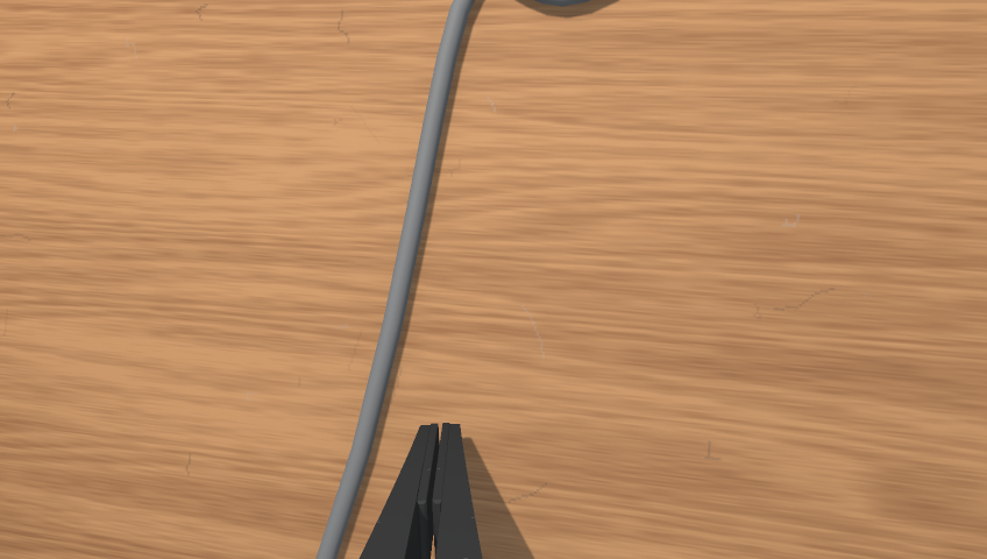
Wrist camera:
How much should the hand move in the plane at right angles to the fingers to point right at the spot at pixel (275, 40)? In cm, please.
4.6 centimetres to the left, 10.4 centimetres up
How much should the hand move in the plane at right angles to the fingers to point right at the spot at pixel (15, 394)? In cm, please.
12.7 centimetres to the left, 0.4 centimetres up
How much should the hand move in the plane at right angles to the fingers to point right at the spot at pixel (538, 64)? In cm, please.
2.5 centimetres to the right, 9.5 centimetres up
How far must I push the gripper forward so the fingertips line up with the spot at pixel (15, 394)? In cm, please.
3.1 centimetres
